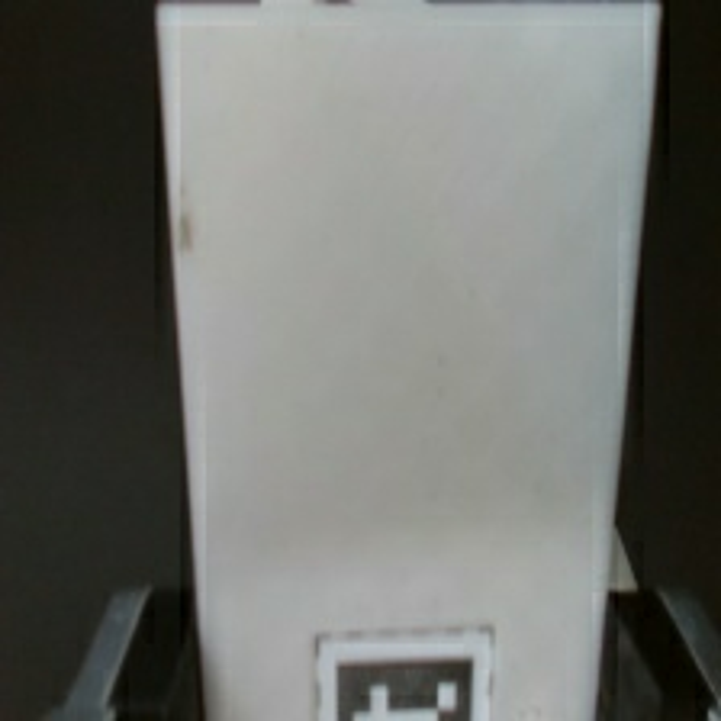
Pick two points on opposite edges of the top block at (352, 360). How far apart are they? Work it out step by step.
Actual span ~ 5.4 cm
Edge pixels: (181, 360), (626, 360)
Apparent span = 626 - 181 = 445 px
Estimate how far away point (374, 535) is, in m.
0.059
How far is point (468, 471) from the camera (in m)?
0.058
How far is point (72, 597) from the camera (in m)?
0.302
